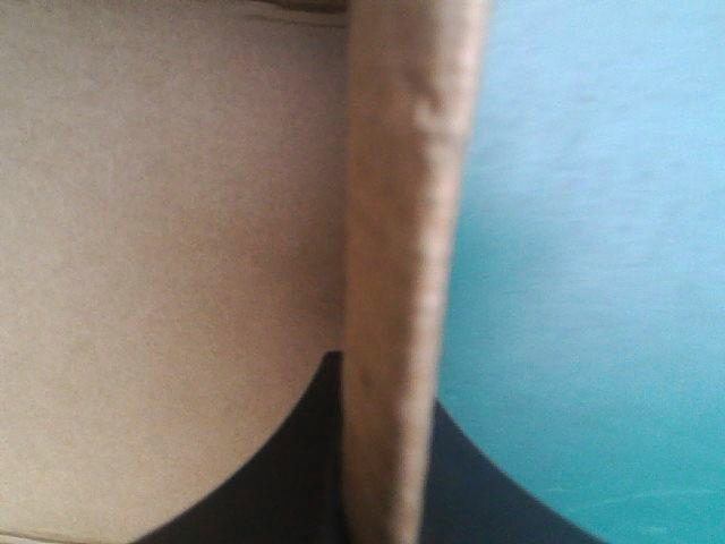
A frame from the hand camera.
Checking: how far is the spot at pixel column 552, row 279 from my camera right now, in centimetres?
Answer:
That's 16.5 centimetres.
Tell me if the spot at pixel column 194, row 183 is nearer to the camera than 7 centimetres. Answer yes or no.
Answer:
no
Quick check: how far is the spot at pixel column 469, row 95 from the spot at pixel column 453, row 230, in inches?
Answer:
Best guess: 1.5 inches.
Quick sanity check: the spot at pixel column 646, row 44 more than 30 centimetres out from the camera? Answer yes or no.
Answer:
no
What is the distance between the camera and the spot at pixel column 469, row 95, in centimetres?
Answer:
Estimated at 15.1 centimetres.
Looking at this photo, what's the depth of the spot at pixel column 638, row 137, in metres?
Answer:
I'd estimate 0.152 metres.
